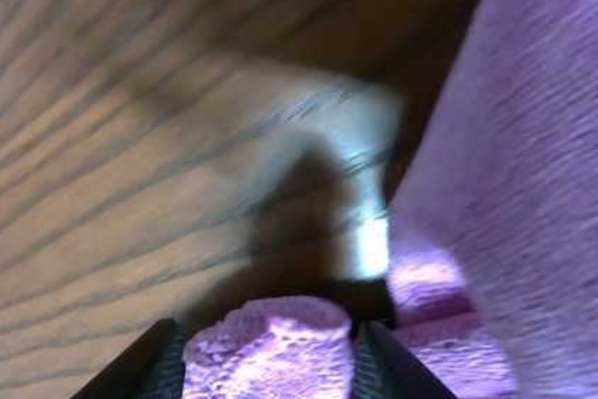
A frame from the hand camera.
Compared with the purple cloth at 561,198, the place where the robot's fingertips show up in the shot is lower.
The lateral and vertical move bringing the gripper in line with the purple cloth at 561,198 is 42 mm right and 43 mm up.
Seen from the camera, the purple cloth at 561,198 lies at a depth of 65 mm.
